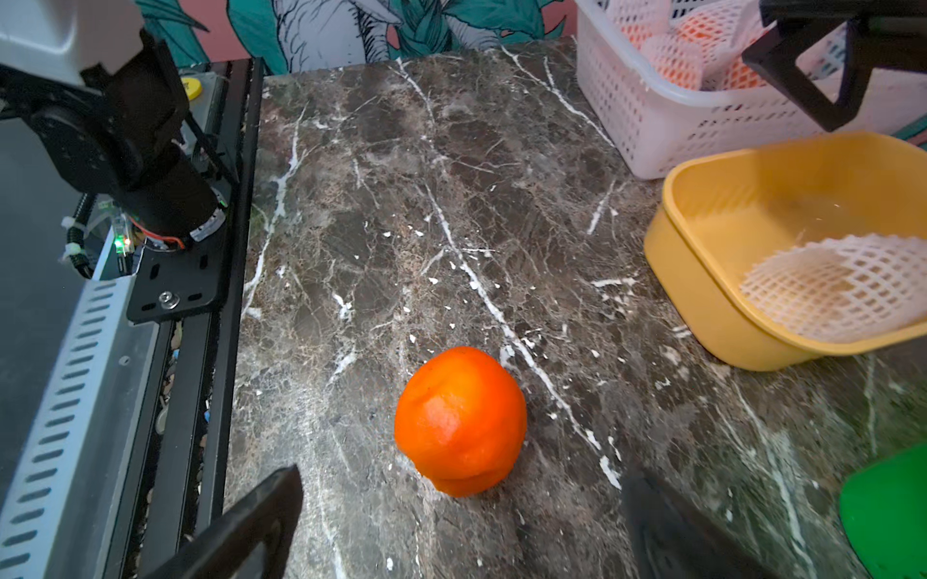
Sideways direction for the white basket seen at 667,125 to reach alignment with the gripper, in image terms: left.
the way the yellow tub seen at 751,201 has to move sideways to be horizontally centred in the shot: left.
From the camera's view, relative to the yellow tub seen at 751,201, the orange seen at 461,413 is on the left.
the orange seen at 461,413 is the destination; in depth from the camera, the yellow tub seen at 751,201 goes closer
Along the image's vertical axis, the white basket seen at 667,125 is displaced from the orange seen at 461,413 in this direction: up.
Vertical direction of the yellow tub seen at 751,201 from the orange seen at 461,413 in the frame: up
